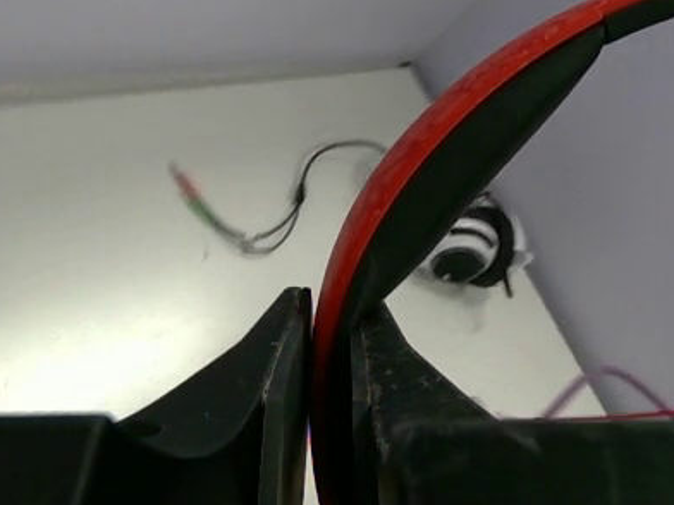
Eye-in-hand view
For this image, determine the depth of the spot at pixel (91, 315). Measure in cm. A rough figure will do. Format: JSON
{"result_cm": 58}
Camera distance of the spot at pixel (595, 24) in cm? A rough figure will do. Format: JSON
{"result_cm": 11}
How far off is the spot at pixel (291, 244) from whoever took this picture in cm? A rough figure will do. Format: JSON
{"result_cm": 73}
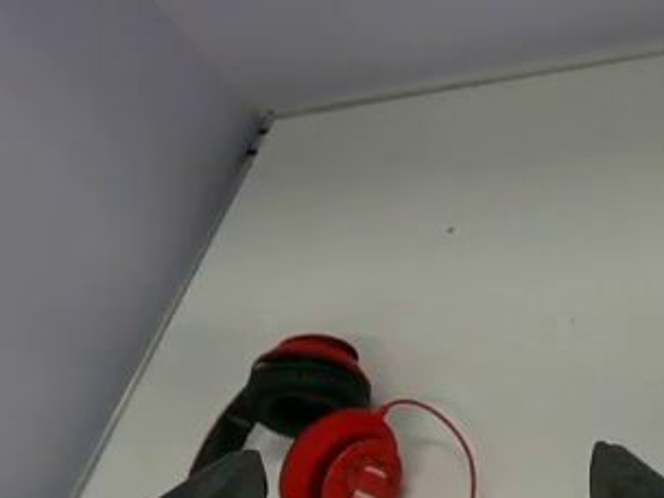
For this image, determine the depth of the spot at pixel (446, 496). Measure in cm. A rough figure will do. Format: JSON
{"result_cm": 54}
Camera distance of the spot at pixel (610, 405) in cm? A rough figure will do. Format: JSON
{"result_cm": 51}
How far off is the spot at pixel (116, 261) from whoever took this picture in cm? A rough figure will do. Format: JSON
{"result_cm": 90}
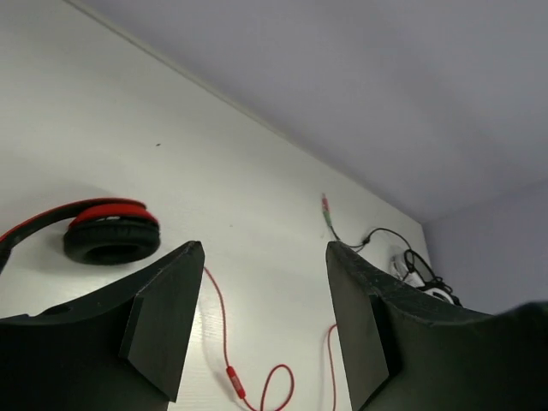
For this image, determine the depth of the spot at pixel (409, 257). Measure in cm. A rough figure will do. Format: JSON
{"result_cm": 79}
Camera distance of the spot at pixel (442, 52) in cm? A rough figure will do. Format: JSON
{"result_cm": 54}
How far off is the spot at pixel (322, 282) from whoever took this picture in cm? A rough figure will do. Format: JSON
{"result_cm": 59}
